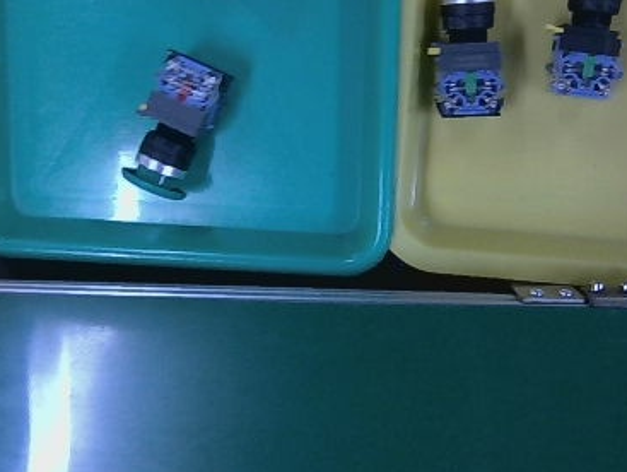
distance camera to pixel (151, 94) (cm) = 44
direct distance pixel (287, 407)–pixel (583, 211) (cm) = 20
Euclidean distance pixel (151, 94) to pixel (258, 245) (cm) = 10
estimated 3D distance, pixel (4, 351) to pixel (50, 409) (cm) = 4
